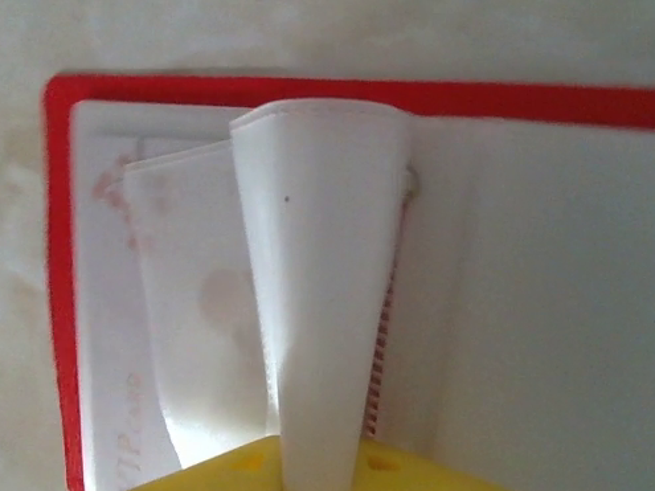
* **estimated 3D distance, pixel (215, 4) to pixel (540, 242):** 3 inches
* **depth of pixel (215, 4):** 4 inches
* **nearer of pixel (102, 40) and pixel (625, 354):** pixel (625, 354)
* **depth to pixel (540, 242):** 3 inches
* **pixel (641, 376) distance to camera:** 3 inches
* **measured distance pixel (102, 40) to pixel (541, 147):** 3 inches
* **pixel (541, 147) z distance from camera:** 3 inches
